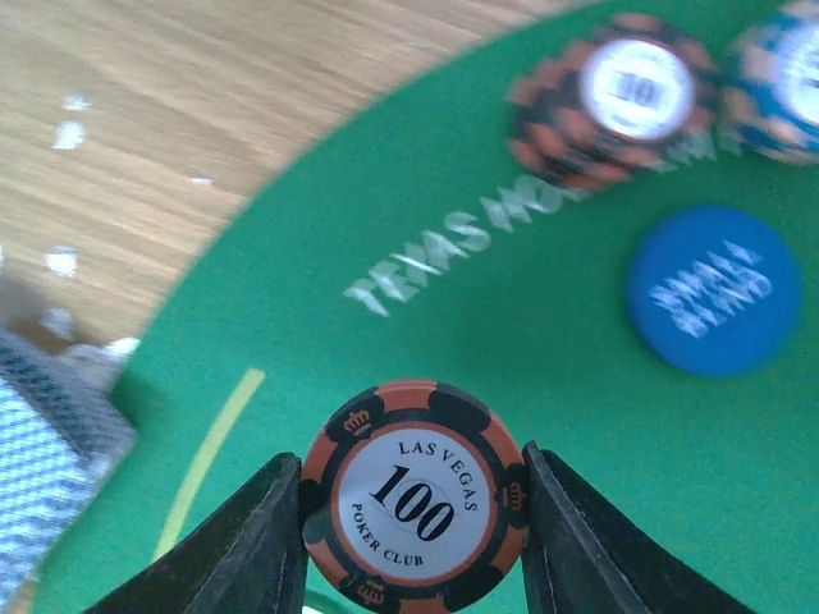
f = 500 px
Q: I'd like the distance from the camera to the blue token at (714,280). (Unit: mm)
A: 144 millimetres
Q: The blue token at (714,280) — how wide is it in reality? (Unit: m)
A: 0.050 metres
